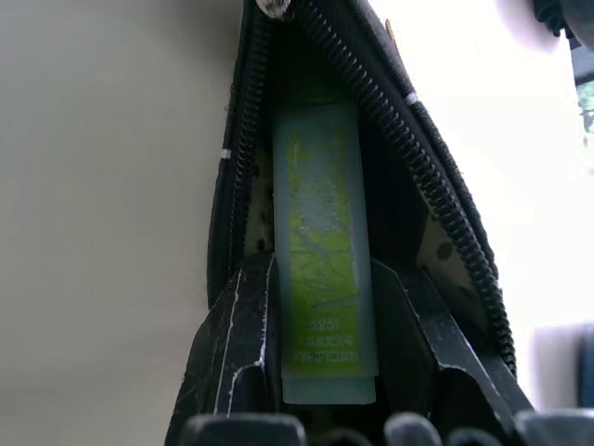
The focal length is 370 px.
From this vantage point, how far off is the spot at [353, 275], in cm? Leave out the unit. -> 8.3
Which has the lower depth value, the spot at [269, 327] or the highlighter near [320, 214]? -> spot at [269, 327]
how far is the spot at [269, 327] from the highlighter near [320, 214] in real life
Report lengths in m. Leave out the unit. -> 0.033
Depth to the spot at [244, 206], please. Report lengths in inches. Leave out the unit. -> 3.3
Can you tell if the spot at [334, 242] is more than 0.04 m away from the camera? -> Yes
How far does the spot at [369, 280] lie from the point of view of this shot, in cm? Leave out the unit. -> 8.4
